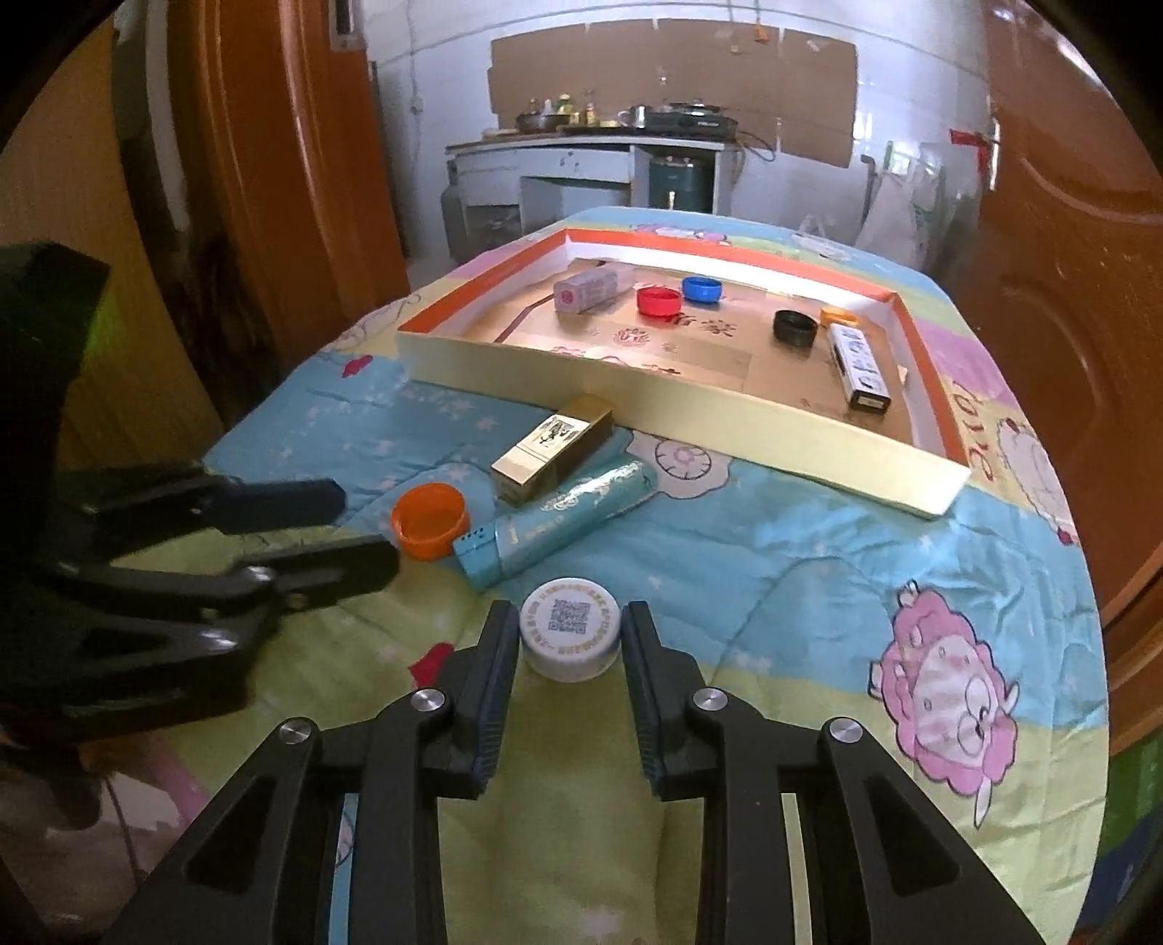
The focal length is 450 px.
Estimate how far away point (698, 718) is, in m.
0.074
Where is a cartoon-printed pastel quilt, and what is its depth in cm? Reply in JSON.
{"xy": [836, 582], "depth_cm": 14.2}
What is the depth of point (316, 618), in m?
0.145
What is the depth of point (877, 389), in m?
0.199
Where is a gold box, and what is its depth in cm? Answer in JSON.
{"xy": [554, 449], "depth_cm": 17.7}
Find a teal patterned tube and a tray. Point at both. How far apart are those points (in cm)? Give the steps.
Teal patterned tube: pixel (560, 522), depth ≈ 16.1 cm
Tray: pixel (684, 408), depth ≈ 18.4 cm
Difference in the image plane ≈ 7.0 cm
Depth difference = 18.4 − 16.1 = 2.3 cm
Straight-line distance = √(difference in the image plane² + depth difference²) = √(7.0² + 2.3²) = 7.4 cm
